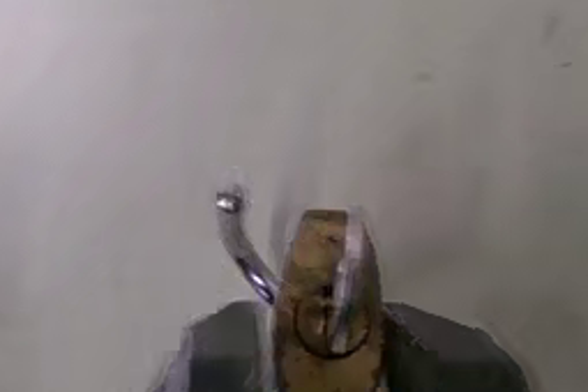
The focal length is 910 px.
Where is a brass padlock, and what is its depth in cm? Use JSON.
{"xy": [323, 381], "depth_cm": 9.2}
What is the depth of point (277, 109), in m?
0.164
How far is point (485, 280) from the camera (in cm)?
11.9
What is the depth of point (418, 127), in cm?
13.5
